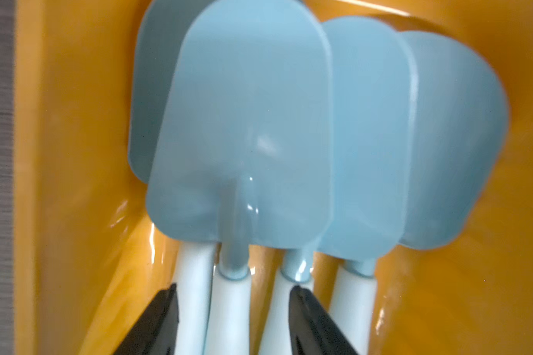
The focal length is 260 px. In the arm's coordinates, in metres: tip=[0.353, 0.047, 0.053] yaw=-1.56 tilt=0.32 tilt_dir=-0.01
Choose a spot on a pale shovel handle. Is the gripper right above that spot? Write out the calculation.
Pale shovel handle: at (195, 261)
Where the gripper would land: (228, 285)
Gap right in the picture ~ -0.014 m
Gap up in the picture ~ 0.007 m
Picture right, in the arm's axes = (cos(yaw), sin(yaw)) = (cos(-1.56), sin(-1.56)) = (0.011, -1.000)
Picture up, in the arm's axes = (-sin(yaw), cos(yaw)) = (1.000, 0.011)
Move = gap right * picture right + gap up * picture up = -0.014 * (0.011, -1.000) + 0.007 * (1.000, 0.011) = (0.007, 0.014) m
New position = tip + move = (0.353, 0.047) + (0.007, 0.014) = (0.360, 0.061) m
Length of the move = sqrt(0.007**2 + 0.014**2) = 0.016 m
Lined up (within 0.02 m)? 0.016 < 0.02, so yes
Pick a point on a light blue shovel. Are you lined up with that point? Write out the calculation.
Light blue shovel: at (241, 187)
Where the gripper would land: (228, 285)
Gap right in the picture ~ 0.004 m
Gap up in the picture ~ 0.041 m
Picture right, in the arm's axes = (cos(yaw), sin(yaw)) = (cos(-1.56), sin(-1.56)) = (0.011, -1.000)
Picture up, in the arm's axes = (-sin(yaw), cos(yaw)) = (1.000, 0.011)
Move = gap right * picture right + gap up * picture up = 0.004 * (0.011, -1.000) + 0.041 * (1.000, 0.011) = (0.041, -0.004) m
New position = tip + move = (0.353, 0.047) + (0.041, -0.004) = (0.394, 0.043) m
Length of the move = sqrt(0.041**2 + (-0.004)**2) = 0.041 m
Lined up (within 0.02 m)? 0.041 >= 0.02, so no
